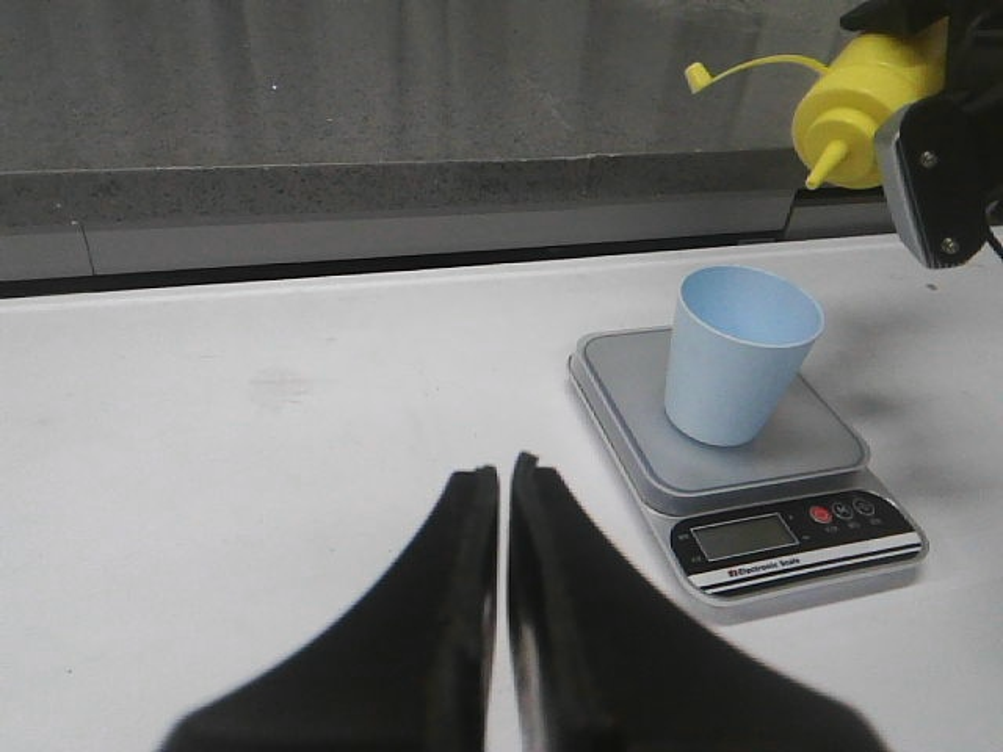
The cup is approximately 7 cm in width.
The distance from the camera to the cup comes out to 40 cm.
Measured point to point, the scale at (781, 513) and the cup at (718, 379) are 9 cm apart.
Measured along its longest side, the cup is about 10 cm.
